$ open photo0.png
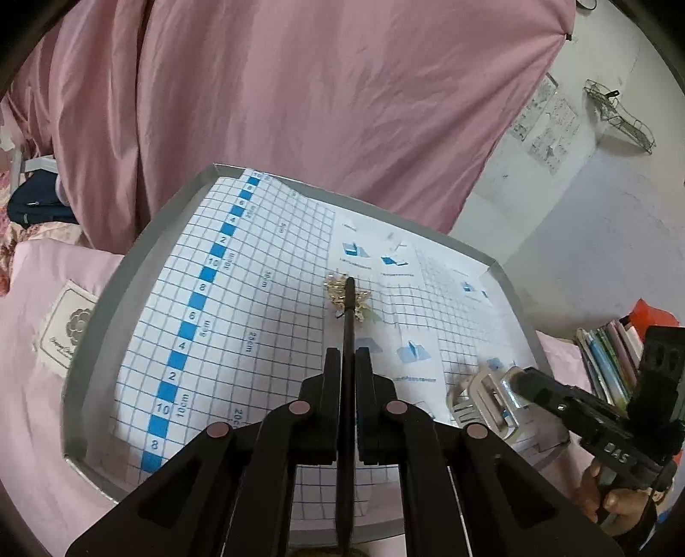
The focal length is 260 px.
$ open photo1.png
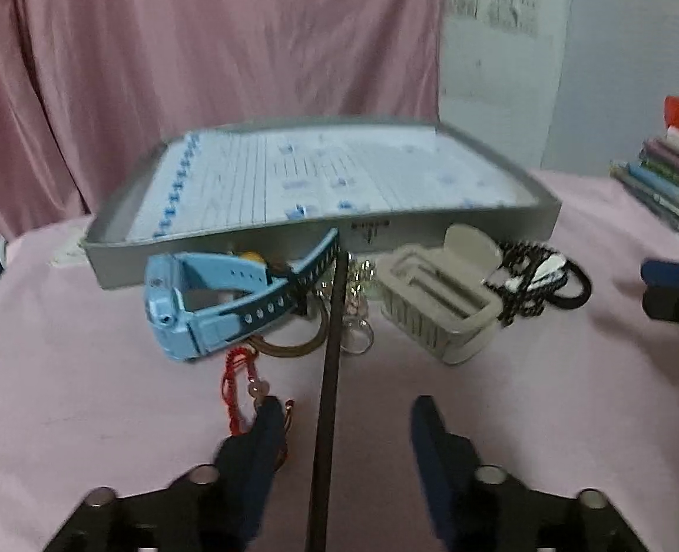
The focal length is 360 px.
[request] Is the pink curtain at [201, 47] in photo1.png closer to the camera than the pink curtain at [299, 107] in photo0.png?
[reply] No.
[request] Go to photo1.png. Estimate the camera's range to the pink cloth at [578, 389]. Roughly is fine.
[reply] 6 inches.
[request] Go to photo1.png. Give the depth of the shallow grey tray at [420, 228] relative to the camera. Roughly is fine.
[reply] 9 inches.
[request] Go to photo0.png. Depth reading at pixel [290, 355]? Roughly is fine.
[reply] 6 inches.
